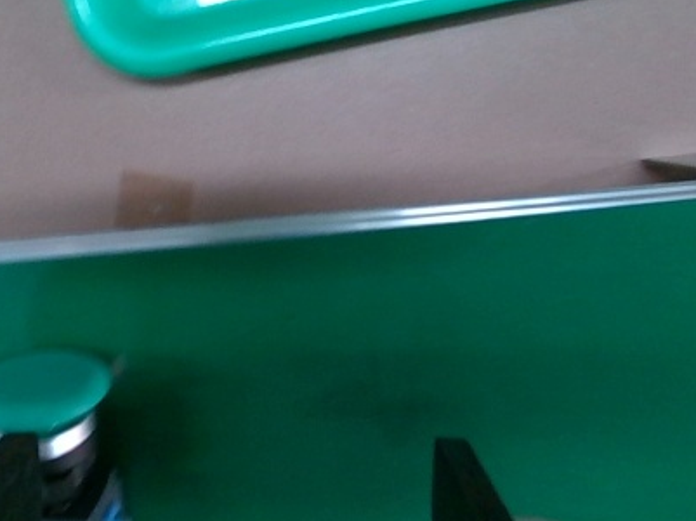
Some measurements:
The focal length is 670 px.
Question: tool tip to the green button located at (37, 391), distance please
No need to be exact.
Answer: 6 centimeters

